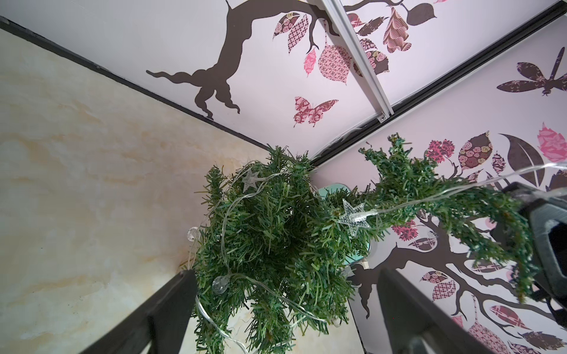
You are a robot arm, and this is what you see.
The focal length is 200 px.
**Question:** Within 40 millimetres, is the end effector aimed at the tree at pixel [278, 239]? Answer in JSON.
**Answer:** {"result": false}

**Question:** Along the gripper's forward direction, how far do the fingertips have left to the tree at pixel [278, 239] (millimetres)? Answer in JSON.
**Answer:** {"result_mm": 94}

